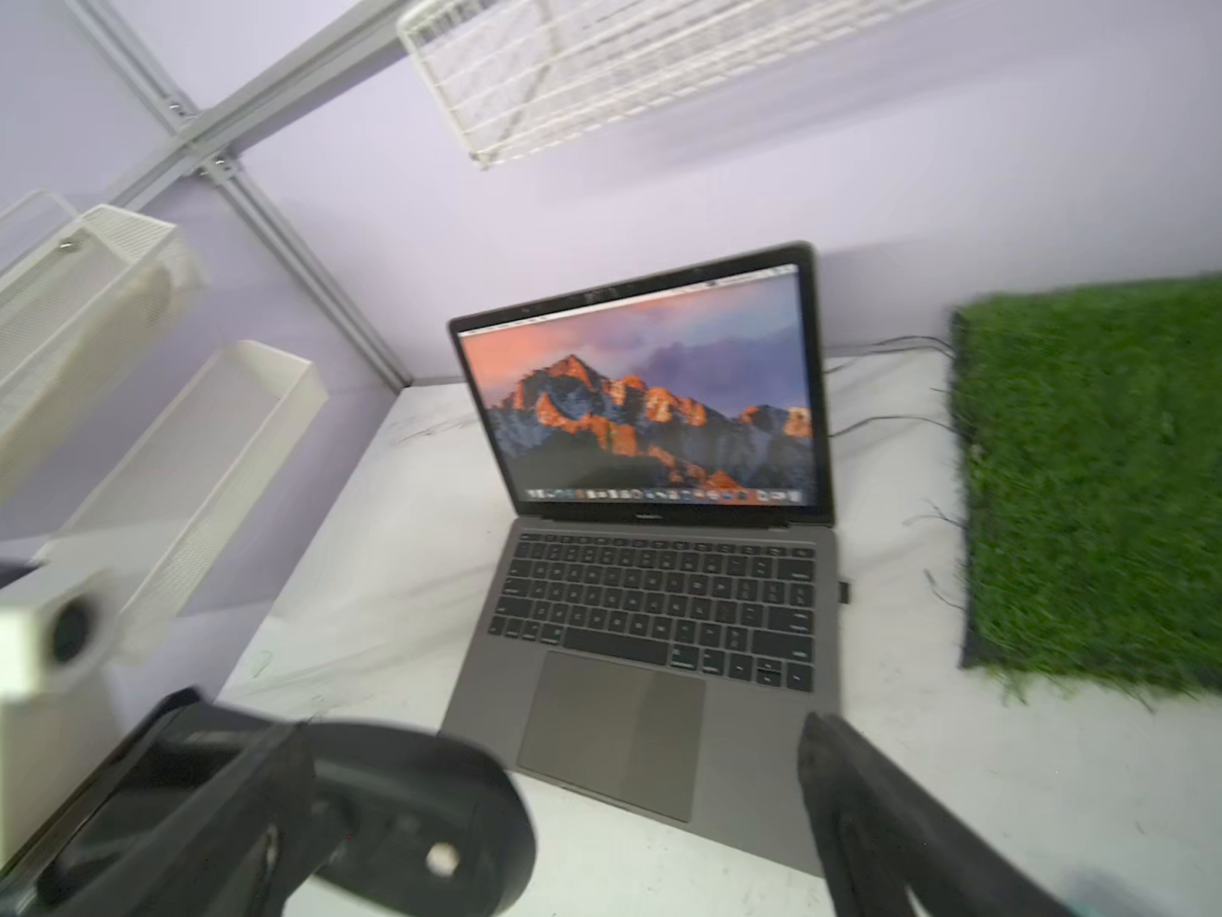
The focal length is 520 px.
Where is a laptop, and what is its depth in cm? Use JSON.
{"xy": [653, 663], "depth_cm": 40.4}
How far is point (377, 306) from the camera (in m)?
0.769
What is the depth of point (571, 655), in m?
0.439
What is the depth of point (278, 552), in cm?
73.7
